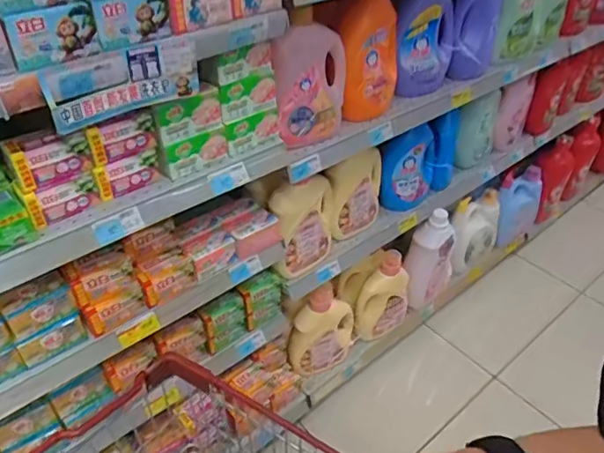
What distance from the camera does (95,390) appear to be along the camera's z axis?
3.354 ft

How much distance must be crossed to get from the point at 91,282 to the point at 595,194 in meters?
1.827

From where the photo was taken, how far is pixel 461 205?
1.530m

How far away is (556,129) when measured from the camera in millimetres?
1528

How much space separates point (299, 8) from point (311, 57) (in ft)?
0.350

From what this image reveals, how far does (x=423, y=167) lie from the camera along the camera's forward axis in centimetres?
134.8

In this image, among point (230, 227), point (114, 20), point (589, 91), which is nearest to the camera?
point (114, 20)

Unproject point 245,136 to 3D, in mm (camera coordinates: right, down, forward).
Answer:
(-105, -168, 952)

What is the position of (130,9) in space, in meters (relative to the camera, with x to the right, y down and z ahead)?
(-0.232, -0.294, 0.694)

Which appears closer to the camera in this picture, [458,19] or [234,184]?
[234,184]

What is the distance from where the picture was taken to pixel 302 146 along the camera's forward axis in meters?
1.062

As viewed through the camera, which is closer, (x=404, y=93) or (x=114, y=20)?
(x=114, y=20)

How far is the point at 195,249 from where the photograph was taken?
3.386 ft

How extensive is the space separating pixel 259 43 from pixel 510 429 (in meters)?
1.269

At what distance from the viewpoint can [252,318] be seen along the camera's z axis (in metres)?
1.225

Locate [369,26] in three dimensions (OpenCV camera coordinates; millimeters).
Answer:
(134, -398, 1022)

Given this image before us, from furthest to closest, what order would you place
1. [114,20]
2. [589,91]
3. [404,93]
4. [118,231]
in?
[589,91] > [404,93] > [118,231] > [114,20]

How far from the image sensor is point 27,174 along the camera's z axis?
74.5 cm

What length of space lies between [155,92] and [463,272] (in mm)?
1189

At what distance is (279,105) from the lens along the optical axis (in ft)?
3.248

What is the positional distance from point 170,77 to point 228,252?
16.29 inches

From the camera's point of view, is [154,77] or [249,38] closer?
[154,77]

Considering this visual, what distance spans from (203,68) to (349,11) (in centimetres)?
33.9
